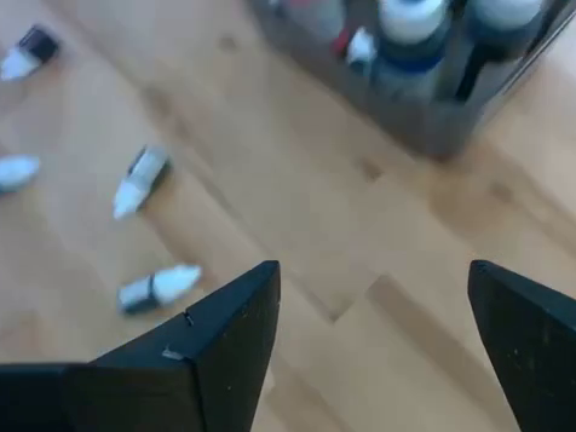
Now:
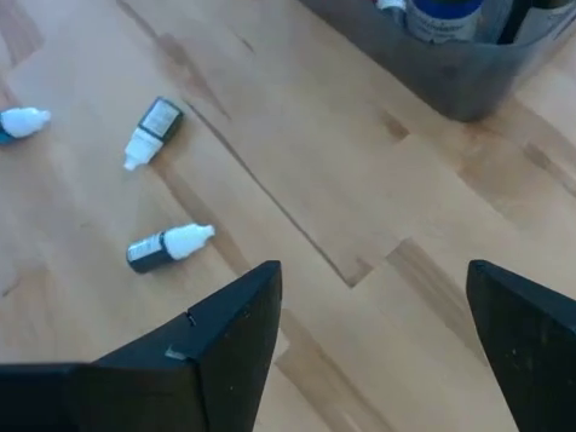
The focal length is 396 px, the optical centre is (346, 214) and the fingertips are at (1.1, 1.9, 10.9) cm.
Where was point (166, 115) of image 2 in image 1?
[154, 163]
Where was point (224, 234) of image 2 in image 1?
[210, 274]
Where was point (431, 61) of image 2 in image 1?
[396, 111]
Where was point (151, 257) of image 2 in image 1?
[141, 299]
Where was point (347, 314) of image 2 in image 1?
[331, 346]
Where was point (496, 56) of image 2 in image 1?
[453, 112]
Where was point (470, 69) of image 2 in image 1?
[429, 120]
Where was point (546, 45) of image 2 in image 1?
[497, 99]
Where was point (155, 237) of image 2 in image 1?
[145, 280]
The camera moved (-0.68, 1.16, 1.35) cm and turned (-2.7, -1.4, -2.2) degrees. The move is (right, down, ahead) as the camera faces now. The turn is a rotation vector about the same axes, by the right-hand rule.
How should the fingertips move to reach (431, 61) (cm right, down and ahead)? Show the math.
Same point in image 1: (396, 111)
Lens distortion: small
Without the rotation = (396, 111) rotated by (2.7, 1.4, 2.2) degrees = (411, 93)
Disparity in y = 93 - 61 = 32 px
Pixels from centre = 93 - 214 = -121 px
Depth = (focal length * move down - pixels from centre * move ahead) / disparity = (396 * 1.16 - (-121) * 1.35) / 32 = (459.36 - (-163.35)) / 32 = 622.71 / 32 = 19.5 cm
Right of the camera = (x - centre x) * depth / focal length = (431 - 346) * 19.5 / 396 = 4.2 cm
Down from the camera = (y - centre y) * depth / focal length = (61 - 214) * 19.5 / 396 = -7.5 cm
From the fingertips = (right, down, depth) - fingertips = (4.2, -7.5, 19.5) - (1.1, 1.9, 10.9) = (3.1, -9.4, 8.6) cm
Is that point where the fingertips would close? no
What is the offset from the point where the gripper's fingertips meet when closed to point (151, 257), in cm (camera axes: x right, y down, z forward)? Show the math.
Same point in image 1: (141, 299)
Lens distortion: small, but the shift is too small to rely on once the turn is undone
Depth by eye ≈ 21.9 cm
Right of the camera = (x - centre x) * depth / focal length = (151 - 346) * 21.9 / 396 = -10.8 cm
Down from the camera = (y - centre y) * depth / focal length = (257 - 214) * 21.9 / 396 = 2.4 cm
From the fingertips = (right, down, depth) - fingertips = (-10.8, 2.4, 21.9) - (1.1, 1.9, 10.9) = (-11.9, 0.5, 11.0) cm
Is that point where the fingertips would close? no
